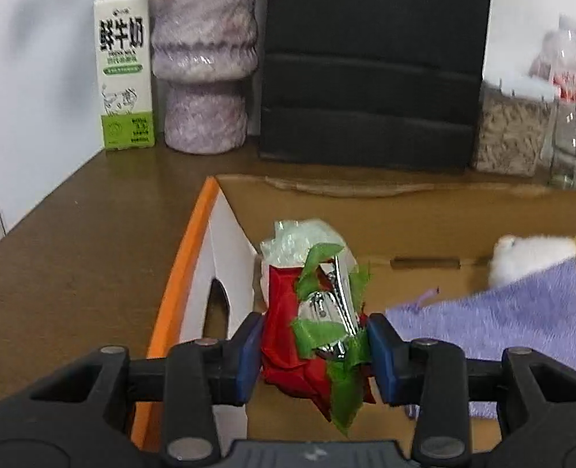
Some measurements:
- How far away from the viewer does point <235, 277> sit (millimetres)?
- Roughly 268mm.
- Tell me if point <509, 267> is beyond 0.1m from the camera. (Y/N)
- Y.
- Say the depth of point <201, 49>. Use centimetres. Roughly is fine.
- Roughly 45cm.
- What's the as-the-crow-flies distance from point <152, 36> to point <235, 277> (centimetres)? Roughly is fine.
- Roughly 37cm.
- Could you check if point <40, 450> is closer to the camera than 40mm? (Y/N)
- N.
